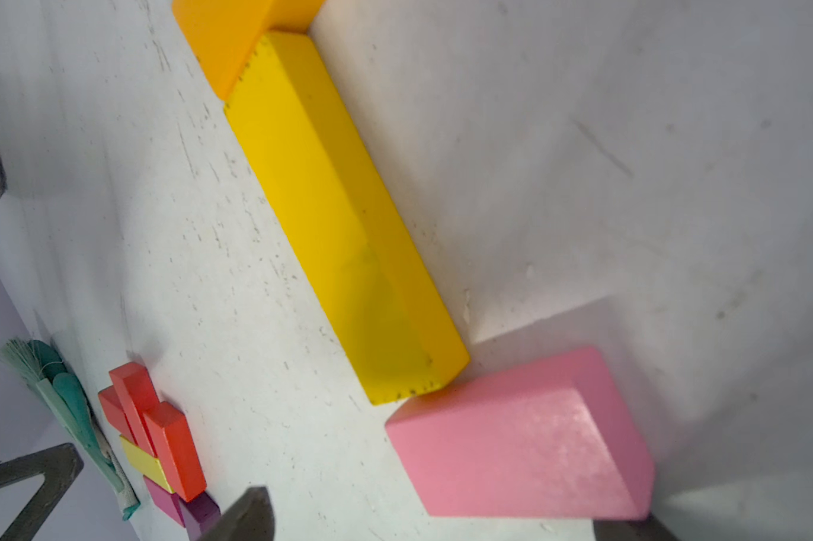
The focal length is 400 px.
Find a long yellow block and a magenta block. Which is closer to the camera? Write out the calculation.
Long yellow block: at (285, 110), depth: about 9.7 cm
Magenta block: at (166, 500), depth: about 30.4 cm
Comparison: 9.7 < 30.4
Closer to the camera: long yellow block
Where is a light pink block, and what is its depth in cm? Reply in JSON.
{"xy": [526, 441], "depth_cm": 8.5}
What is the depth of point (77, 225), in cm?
27.0
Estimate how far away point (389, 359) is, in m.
0.104
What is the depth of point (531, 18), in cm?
7.4
